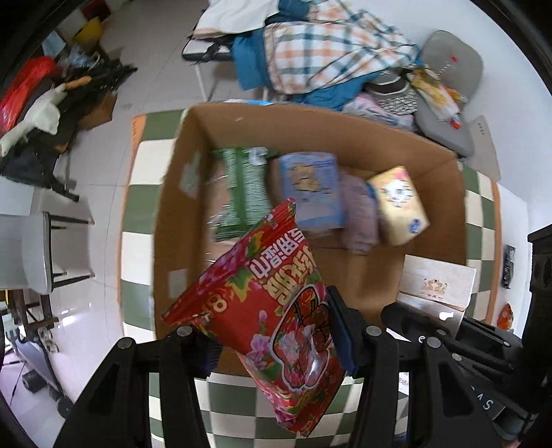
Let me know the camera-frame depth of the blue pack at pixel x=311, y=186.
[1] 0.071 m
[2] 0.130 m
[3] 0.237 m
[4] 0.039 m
3
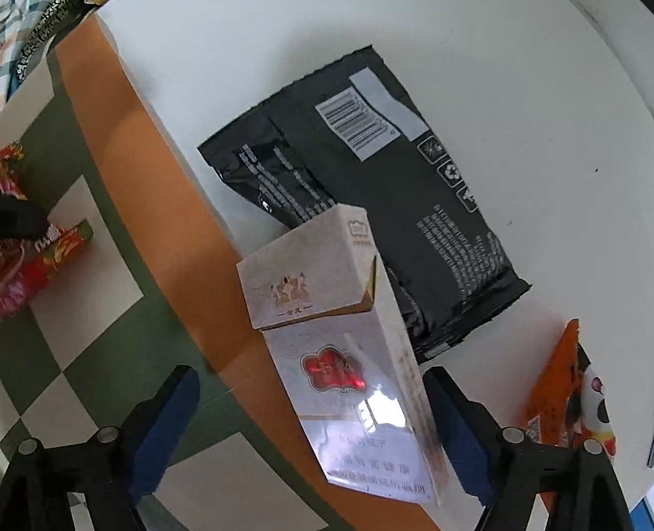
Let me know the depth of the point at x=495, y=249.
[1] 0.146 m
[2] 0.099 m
2
